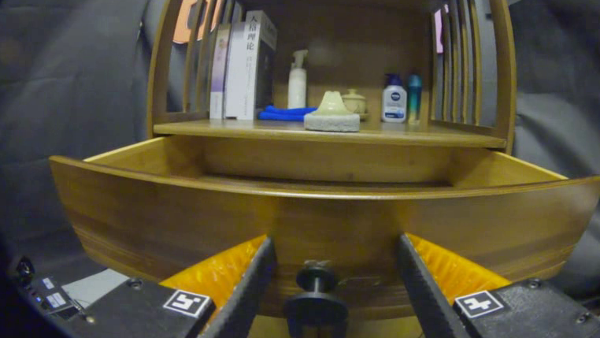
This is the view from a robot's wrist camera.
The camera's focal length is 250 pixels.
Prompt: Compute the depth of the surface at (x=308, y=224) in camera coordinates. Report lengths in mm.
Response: 144 mm.

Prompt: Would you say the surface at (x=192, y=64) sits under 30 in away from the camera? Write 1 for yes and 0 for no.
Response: 1

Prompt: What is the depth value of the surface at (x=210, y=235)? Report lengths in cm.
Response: 15.5 cm.

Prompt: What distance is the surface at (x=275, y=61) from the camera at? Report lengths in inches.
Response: 24.3 in.

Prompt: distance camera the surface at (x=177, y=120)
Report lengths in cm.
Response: 41.0 cm.

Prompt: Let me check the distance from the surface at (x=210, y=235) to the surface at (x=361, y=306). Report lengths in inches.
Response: 4.7 in.

